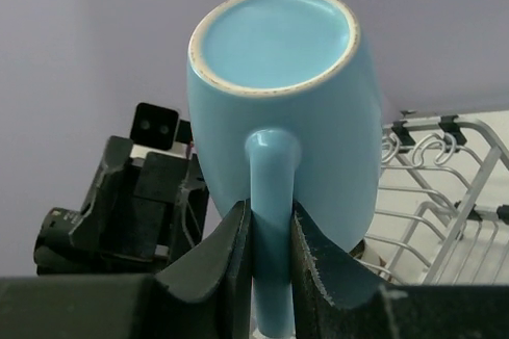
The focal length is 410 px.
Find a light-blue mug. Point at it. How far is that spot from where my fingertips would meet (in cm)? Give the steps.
Where the fingertips would meet: pixel (269, 204), depth ≈ 14.9 cm
Light-blue mug: pixel (282, 85), depth ≈ 12.0 cm
Ahead = object depth - fingertip depth = 12.0 - 14.9 = -2.9 cm
Right of the fingertips ≈ 0.4 cm
Down from the fingertips ≈ -3.8 cm
Total distance = sqrt(ahead^2 + right^2 + down^2) = sqrt((-2.9)^2 + 0.4^2 + (-3.8)^2) = 4.8 cm
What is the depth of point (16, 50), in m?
0.709
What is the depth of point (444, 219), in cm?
61.8
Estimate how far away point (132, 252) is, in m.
0.304
